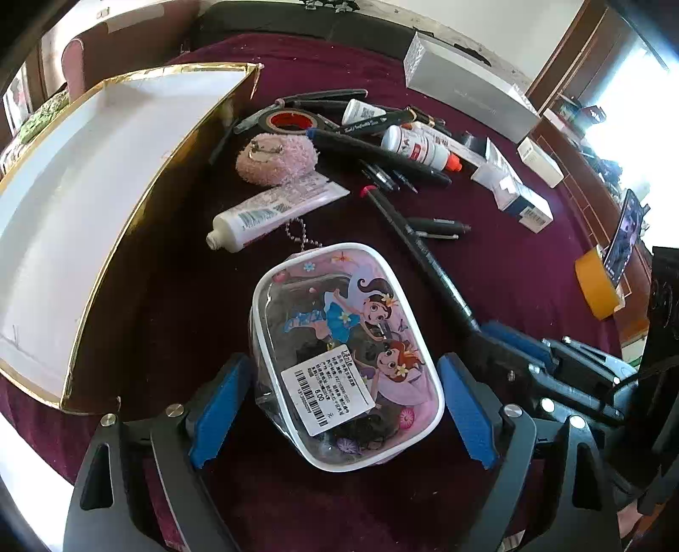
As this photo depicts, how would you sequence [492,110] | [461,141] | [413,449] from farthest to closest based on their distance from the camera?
1. [492,110]
2. [461,141]
3. [413,449]

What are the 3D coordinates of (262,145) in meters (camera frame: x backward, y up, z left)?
(-0.147, 0.092, 0.050)

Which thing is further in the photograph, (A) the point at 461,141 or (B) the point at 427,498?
(A) the point at 461,141

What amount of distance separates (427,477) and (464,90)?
1.819 ft

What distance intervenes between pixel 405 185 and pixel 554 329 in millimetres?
200

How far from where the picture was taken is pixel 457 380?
0.085 metres

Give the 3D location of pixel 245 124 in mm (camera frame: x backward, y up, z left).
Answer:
(-181, 140, 81)

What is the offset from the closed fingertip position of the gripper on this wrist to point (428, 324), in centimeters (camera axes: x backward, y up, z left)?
(-2.1, 1.1, -5.4)

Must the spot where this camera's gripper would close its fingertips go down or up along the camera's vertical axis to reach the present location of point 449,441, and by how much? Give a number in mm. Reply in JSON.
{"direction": "down", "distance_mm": 54}

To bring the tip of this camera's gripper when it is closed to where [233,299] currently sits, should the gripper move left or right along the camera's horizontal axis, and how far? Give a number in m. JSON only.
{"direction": "left", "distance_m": 0.055}

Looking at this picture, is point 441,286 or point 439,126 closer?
point 441,286

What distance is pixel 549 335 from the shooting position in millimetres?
181

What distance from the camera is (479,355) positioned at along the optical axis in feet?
0.392

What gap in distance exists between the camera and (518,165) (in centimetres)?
35.2

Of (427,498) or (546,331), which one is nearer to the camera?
(427,498)

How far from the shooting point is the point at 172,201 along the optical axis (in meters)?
0.118

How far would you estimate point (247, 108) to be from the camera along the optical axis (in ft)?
0.701

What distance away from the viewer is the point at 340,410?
0.083 m

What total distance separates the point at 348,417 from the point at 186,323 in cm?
9.1

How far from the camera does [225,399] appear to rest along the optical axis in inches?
3.06

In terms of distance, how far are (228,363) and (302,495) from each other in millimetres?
73

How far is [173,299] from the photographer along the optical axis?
0.118 meters

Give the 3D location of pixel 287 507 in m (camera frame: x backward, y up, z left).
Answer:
(-0.086, -0.103, 0.024)

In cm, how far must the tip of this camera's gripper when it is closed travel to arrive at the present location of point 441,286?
7.1

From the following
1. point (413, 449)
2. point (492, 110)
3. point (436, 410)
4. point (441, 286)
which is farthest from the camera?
point (492, 110)

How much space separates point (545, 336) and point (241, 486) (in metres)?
0.255

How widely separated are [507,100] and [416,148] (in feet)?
1.201
